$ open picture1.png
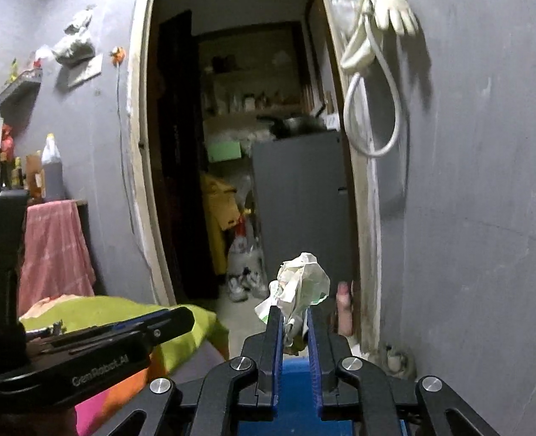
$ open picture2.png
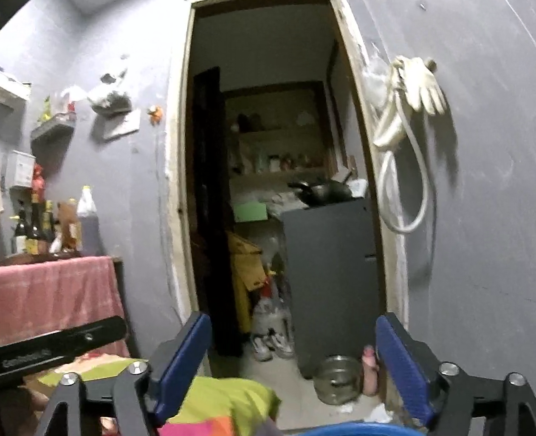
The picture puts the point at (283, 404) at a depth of ninety-two centimetres.
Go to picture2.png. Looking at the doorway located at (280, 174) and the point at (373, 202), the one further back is the doorway located at (280, 174).
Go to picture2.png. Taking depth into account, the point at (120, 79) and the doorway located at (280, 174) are one hundred forty-seven centimetres apart.
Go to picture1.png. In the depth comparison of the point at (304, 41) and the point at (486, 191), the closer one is the point at (486, 191).
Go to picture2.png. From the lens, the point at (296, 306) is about one hundred twelve centimetres away.
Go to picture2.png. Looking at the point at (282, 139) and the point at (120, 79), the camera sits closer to the point at (120, 79).
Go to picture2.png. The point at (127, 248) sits eighty-two centimetres from the camera.
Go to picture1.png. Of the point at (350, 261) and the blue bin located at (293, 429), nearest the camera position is the blue bin located at (293, 429).
